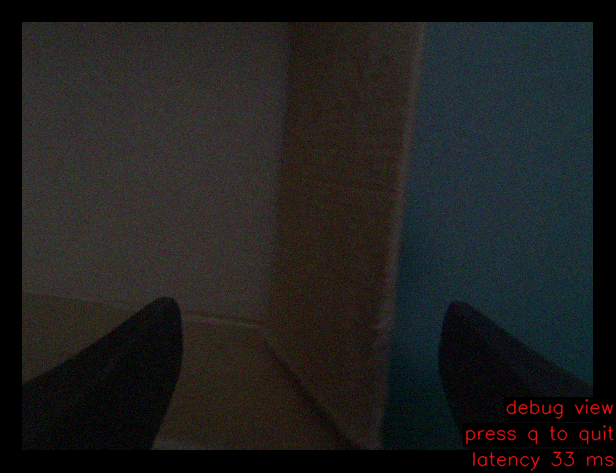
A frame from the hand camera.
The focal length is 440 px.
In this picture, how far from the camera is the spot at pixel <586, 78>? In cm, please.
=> about 22.7 centimeters
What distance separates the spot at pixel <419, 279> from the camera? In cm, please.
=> about 24.5 centimeters
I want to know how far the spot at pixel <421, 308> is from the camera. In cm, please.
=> about 24.6 centimeters
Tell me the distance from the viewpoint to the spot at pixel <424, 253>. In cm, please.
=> about 24.4 centimeters
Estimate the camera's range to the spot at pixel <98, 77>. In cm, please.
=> about 25.4 centimeters
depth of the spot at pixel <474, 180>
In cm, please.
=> about 23.8 centimeters
